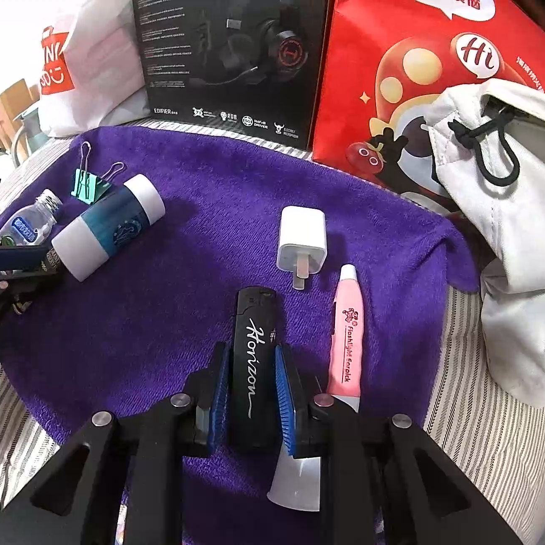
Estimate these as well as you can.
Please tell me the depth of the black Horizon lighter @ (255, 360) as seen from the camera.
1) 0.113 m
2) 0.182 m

1

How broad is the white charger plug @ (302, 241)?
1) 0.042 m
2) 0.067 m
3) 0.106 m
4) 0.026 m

4

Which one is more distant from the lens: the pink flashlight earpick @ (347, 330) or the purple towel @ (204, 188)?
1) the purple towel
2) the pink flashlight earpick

1

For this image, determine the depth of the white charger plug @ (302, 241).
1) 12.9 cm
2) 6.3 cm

1

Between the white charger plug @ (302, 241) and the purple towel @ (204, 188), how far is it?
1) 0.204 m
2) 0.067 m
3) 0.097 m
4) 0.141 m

3

